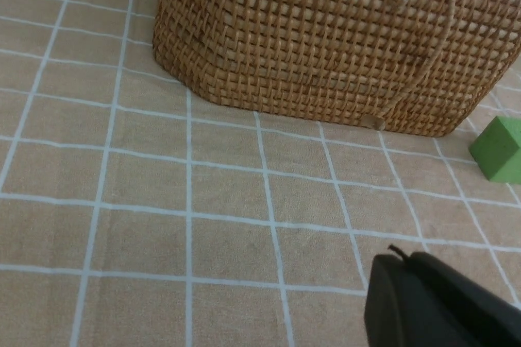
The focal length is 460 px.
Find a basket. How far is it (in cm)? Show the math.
Pixel: (341, 56)
Edges: (154, 58), (517, 58)
Apparent size = 517 - 154 = 363 px
Actual size ≈ 24.7 cm
Depth = focal length · actual size / apparent size = 460 · 24.7 / 363 = 31.3 cm
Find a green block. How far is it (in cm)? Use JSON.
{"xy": [509, 149], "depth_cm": 32.9}
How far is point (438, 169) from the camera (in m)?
0.34
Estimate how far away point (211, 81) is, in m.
0.31
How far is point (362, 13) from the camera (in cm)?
27.7
